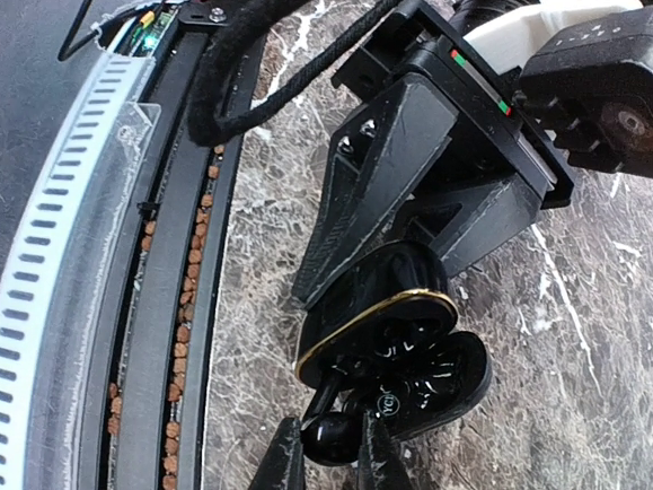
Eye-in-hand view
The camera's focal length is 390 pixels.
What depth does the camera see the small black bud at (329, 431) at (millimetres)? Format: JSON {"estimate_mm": 88}
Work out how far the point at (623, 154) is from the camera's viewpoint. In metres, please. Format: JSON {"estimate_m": 0.07}
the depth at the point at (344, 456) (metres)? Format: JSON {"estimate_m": 0.07}
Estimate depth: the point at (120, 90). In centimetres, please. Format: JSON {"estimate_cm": 23}
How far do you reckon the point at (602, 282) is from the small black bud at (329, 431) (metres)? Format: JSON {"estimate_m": 0.26}
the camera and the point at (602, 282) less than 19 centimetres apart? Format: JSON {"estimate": false}
